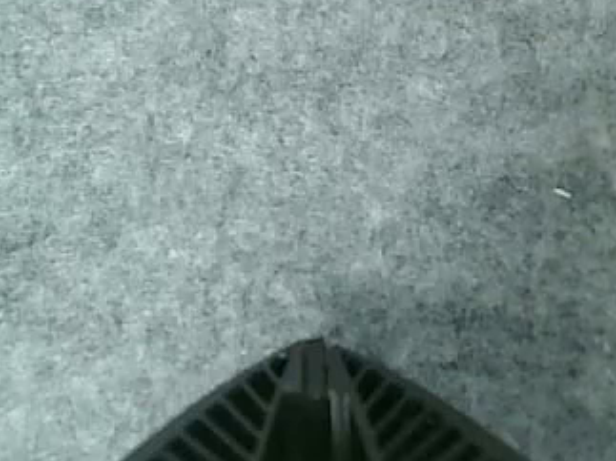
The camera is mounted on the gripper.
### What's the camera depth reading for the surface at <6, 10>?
Approx. 182 mm

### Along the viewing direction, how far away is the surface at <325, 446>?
Approx. 114 mm

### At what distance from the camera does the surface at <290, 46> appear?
Approx. 177 mm

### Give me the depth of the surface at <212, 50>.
Approx. 178 mm

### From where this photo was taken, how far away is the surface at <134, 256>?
Approx. 166 mm

